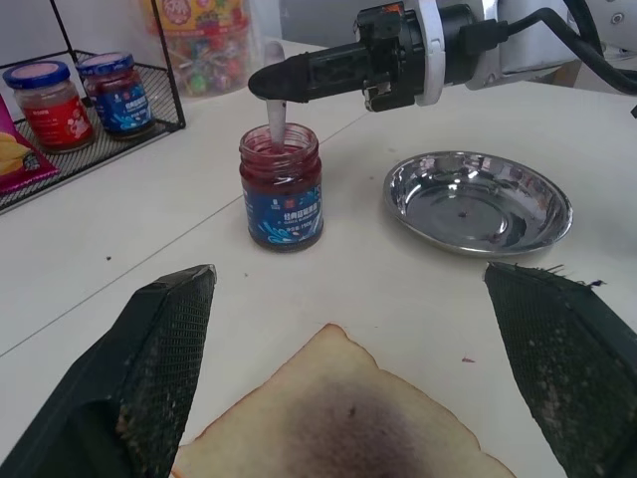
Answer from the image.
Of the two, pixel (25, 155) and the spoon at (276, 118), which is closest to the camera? Going with the spoon at (276, 118).
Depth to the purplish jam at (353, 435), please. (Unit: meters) 0.178 meters.
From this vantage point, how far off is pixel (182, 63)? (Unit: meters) 0.521 meters, roughly.
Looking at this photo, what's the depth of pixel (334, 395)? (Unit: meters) The camera is 0.193 meters from pixel (334, 395).
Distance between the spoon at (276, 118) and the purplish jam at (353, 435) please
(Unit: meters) Straight line: 0.191 meters.
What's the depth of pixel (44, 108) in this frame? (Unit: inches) I'd estimate 15.4 inches.
